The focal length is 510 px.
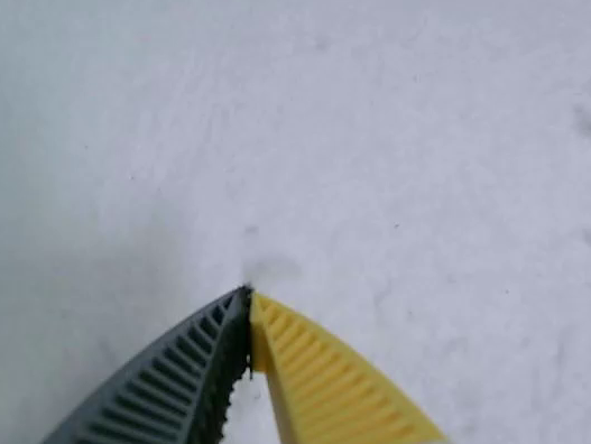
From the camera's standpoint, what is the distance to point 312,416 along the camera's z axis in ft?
0.303

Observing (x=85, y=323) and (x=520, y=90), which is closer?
(x=85, y=323)

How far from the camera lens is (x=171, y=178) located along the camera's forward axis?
0.621 ft

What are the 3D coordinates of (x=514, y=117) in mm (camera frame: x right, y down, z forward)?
(89, -43, 211)

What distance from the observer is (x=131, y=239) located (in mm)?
180

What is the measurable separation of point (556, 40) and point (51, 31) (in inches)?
8.58

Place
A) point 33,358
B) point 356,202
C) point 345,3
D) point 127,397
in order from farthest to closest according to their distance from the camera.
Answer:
point 345,3, point 356,202, point 33,358, point 127,397

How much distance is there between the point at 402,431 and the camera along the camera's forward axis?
0.287 feet

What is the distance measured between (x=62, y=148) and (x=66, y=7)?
0.225 ft

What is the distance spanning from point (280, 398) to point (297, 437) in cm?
1.5

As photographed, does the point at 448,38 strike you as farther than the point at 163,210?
Yes

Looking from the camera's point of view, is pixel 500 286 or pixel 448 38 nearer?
pixel 500 286

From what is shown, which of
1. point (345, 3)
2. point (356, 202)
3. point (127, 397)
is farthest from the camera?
point (345, 3)

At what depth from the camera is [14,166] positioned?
186 mm

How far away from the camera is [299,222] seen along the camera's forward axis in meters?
0.188

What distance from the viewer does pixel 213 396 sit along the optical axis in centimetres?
9.8

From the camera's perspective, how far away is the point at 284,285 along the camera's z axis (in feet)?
0.588

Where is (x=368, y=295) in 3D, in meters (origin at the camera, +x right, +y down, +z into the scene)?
(0.026, 0.026, 0.181)

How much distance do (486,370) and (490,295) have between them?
0.026 m

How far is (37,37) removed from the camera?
0.206 metres

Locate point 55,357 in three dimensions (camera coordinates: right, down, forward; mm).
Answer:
(-78, 44, 165)

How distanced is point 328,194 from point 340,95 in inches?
1.76

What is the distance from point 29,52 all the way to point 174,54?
5.9cm
